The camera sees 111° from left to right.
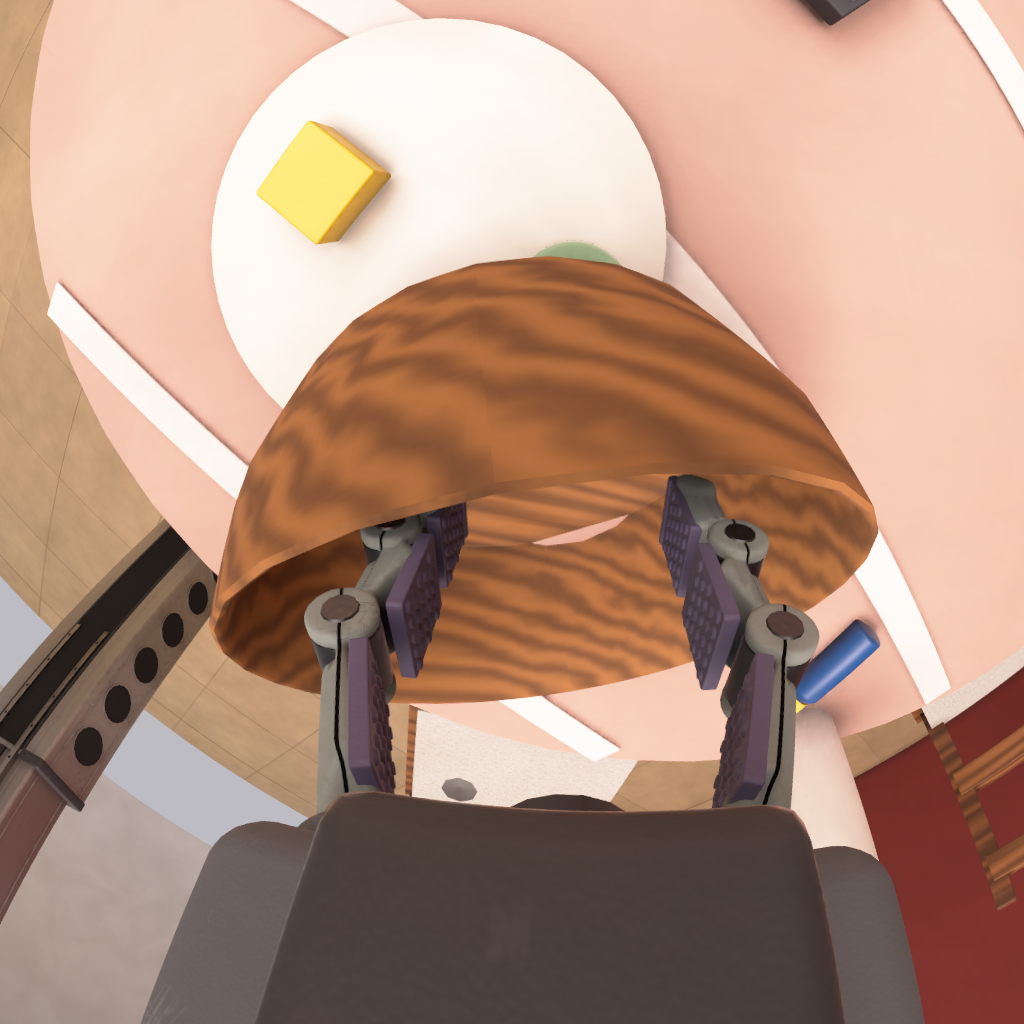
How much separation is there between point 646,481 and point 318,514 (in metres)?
0.245

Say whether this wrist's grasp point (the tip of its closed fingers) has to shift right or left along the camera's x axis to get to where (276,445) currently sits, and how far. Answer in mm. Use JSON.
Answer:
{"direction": "left", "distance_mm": 85}

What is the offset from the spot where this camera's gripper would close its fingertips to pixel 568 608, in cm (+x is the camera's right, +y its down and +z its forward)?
(2.7, 6.3, 23.5)

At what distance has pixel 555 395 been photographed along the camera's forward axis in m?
0.117

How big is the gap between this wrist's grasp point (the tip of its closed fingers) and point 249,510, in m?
0.093

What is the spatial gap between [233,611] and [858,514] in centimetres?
25.1

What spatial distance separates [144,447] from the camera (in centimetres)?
37.6

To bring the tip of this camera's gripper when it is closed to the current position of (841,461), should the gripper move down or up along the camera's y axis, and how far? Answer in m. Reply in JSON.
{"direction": "up", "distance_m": 0.022}

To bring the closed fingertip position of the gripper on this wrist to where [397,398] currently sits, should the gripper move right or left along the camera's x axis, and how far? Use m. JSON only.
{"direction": "left", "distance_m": 0.042}

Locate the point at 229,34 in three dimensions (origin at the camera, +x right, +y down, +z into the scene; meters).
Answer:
(-0.184, -0.311, 0.209)

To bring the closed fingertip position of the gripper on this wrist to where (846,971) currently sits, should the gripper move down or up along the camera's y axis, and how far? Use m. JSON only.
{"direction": "down", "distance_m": 0.035}

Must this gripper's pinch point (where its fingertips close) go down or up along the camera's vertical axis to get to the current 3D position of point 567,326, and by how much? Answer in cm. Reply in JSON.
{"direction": "up", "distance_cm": 5.4}

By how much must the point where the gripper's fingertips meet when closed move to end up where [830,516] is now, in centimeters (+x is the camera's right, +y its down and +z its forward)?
(13.2, -0.4, 7.3)

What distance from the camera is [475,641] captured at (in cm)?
36.3

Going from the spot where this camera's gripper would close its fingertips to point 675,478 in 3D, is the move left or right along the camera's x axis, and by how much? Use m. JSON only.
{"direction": "right", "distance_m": 0.032}

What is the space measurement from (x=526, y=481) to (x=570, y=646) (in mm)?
283

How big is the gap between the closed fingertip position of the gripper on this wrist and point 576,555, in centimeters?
24.1

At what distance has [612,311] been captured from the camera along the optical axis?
0.457 feet

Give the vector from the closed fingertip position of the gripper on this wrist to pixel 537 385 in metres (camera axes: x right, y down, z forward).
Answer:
(-0.008, -0.035, -0.020)

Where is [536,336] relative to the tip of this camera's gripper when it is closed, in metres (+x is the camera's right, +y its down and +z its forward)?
(-0.008, -0.051, -0.010)
